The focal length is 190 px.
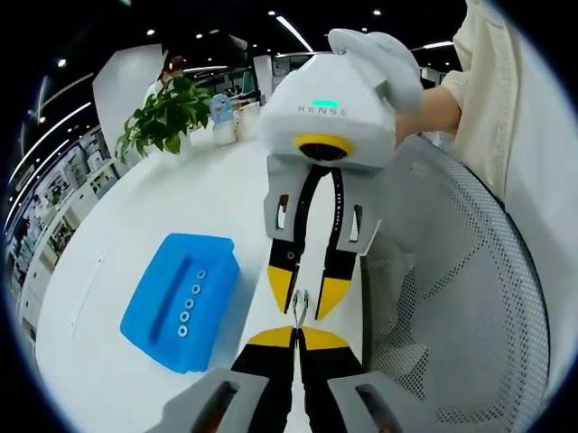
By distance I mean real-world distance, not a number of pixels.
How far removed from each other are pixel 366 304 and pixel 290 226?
177mm

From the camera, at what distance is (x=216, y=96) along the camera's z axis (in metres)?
0.500

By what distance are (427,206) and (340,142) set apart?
203 mm

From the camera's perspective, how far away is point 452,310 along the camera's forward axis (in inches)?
5.56

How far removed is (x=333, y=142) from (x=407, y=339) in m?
0.224

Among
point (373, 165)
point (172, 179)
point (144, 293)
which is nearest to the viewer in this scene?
point (373, 165)

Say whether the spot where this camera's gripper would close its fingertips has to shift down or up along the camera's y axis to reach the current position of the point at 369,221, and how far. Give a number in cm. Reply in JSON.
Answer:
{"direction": "up", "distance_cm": 6.7}

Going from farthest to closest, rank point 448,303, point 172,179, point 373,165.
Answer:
1. point 172,179
2. point 448,303
3. point 373,165

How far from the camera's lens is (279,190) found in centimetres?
13.2

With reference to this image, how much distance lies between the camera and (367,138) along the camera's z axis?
0.066 m

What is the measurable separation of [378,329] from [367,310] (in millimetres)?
33

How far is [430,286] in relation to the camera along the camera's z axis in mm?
183

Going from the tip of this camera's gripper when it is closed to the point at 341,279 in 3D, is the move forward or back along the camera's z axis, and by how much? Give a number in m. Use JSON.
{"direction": "forward", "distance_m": 0.020}

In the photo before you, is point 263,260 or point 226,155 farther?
point 226,155

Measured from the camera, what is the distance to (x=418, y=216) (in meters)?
0.221

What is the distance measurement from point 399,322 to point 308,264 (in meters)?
0.145

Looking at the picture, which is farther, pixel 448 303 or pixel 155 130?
pixel 155 130

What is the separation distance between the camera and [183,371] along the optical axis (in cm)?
11.5

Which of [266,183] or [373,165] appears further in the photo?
[266,183]

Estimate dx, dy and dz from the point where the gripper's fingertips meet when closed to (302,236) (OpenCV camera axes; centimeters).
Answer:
(-0.1, -5.6, 2.7)

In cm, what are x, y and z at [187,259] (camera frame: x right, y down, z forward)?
(-17.4, 4.0, 25.7)

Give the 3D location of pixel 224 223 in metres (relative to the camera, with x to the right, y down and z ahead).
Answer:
(-0.134, -0.018, 0.322)

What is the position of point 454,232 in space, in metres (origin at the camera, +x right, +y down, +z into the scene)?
(0.174, -0.001, 0.160)

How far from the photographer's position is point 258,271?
248 millimetres

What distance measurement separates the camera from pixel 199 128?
3.324 feet

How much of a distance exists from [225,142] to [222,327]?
649 millimetres

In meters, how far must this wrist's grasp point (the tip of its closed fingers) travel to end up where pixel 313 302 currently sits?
0.102
